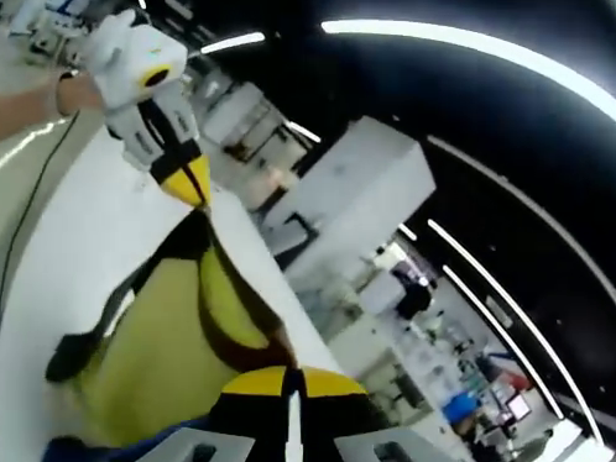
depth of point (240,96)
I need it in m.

5.25 m

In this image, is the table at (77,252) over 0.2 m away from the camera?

yes

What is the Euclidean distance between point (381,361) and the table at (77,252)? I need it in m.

2.66 m

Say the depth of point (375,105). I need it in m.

3.29 m

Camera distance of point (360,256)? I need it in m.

2.81 m

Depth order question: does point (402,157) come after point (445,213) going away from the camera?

no

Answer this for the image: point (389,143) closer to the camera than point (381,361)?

no

